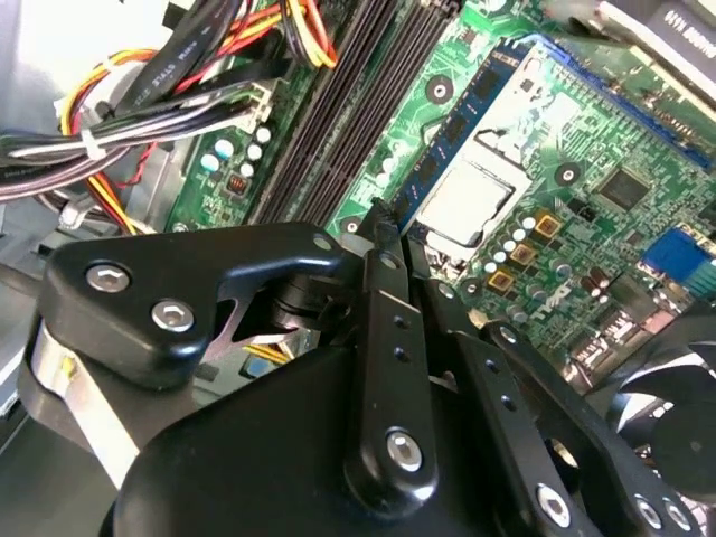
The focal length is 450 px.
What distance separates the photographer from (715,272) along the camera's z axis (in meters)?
0.205

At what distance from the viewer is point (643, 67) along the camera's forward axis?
12.1cm

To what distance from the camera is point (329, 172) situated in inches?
7.90

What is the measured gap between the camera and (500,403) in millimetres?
82

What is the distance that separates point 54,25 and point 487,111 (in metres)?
0.186

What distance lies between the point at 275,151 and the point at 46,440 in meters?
0.180

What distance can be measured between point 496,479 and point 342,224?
160mm

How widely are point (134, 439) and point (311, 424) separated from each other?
2.5 centimetres

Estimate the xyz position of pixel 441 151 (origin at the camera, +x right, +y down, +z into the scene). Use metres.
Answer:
(0.031, -0.041, 0.160)

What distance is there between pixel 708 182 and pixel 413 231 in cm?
16.0

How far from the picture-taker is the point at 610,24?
12.1cm

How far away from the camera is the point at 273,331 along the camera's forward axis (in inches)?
4.27

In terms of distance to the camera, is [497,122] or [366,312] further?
[497,122]

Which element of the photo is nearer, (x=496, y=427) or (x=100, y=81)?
(x=496, y=427)

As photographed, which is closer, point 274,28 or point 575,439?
point 575,439

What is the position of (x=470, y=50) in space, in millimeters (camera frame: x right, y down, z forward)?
(46, -87, 178)

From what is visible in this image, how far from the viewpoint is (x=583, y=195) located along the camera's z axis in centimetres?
21.3

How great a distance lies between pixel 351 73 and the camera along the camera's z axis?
0.179m

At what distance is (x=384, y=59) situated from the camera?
0.176 metres

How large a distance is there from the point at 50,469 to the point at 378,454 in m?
0.223

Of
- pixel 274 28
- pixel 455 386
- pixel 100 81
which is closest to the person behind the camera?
pixel 455 386

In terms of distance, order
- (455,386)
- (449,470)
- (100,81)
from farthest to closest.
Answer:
1. (100,81)
2. (455,386)
3. (449,470)

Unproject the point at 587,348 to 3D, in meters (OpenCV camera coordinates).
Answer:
(0.135, 0.048, 0.258)
